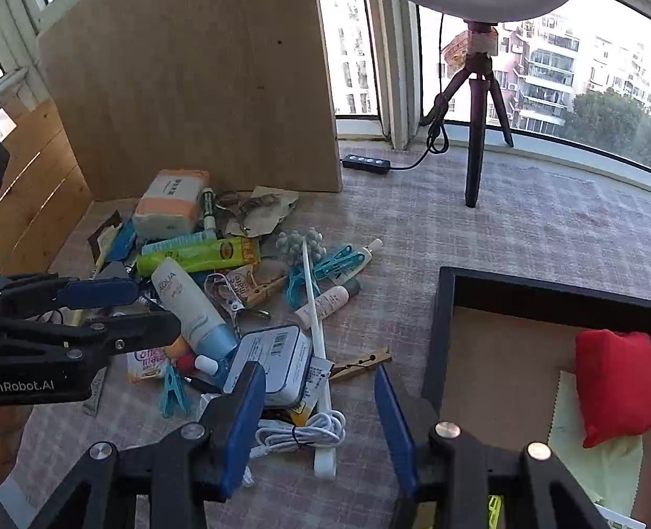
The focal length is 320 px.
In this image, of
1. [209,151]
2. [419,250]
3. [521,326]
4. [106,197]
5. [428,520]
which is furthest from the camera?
[106,197]

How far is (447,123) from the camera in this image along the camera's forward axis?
0.445 meters

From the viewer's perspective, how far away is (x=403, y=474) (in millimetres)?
68

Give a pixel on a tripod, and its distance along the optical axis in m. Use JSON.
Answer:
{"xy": [475, 95], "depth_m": 0.295}

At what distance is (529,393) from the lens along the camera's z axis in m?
0.223

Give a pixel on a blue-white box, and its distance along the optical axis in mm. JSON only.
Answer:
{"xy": [274, 359], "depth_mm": 244}

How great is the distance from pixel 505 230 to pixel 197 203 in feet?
1.270

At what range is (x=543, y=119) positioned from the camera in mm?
384

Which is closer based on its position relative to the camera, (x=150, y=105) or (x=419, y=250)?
(x=419, y=250)

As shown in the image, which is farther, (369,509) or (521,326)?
(521,326)

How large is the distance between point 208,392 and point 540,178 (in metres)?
0.499

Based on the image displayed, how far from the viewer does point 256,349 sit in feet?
0.861

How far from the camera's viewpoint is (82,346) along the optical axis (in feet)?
0.380

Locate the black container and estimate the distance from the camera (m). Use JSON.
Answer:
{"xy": [444, 341], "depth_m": 0.226}

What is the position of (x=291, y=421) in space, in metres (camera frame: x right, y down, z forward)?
(-0.027, 0.124, 0.233)

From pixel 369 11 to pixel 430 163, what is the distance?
0.232 meters

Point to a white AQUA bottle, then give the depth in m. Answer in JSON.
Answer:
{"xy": [190, 309], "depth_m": 0.291}

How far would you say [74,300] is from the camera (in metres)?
0.180

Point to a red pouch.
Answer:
(618, 388)

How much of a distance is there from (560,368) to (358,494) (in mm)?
213

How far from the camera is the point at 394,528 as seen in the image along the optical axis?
0.502 feet

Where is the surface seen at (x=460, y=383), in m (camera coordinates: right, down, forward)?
(0.116, 0.099, 0.244)
